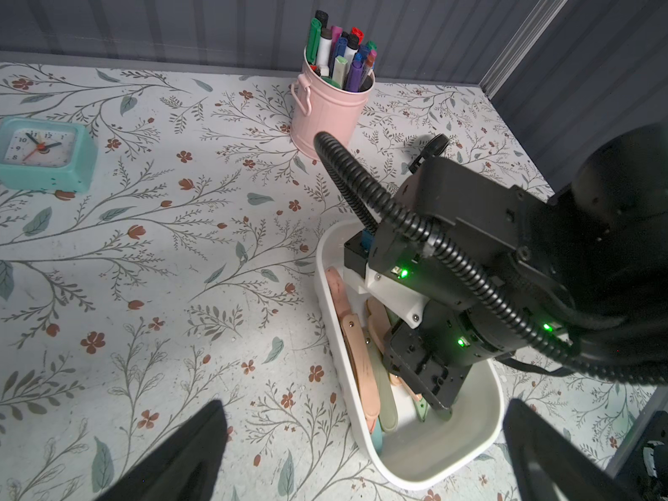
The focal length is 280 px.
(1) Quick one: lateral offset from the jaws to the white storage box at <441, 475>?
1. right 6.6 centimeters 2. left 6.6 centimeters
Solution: 1
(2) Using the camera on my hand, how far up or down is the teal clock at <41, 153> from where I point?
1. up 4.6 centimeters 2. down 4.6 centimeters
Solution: 1
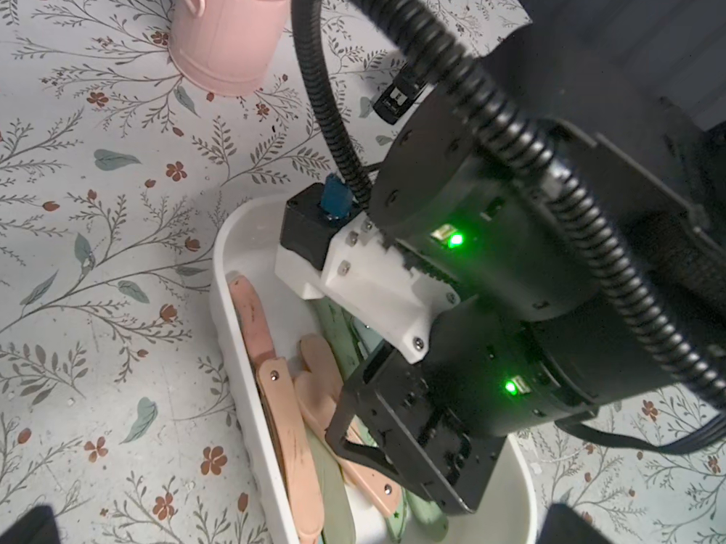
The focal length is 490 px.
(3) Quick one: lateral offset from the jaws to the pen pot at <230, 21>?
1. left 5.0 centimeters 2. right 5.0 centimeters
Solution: 1
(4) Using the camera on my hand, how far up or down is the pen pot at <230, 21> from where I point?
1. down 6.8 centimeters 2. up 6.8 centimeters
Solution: 2
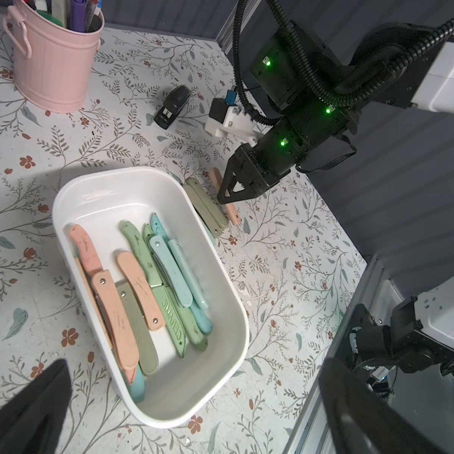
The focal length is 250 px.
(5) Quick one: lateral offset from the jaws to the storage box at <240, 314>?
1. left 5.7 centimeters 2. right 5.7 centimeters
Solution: 2
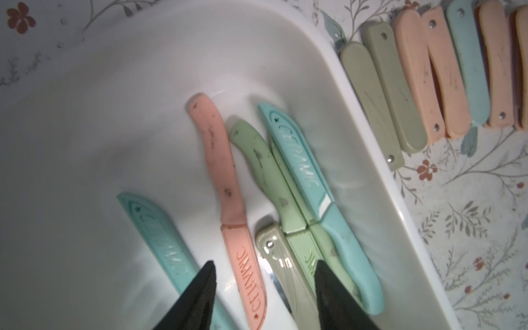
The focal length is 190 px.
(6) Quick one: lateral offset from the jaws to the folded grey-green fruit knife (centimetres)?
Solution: right 1.5 centimeters
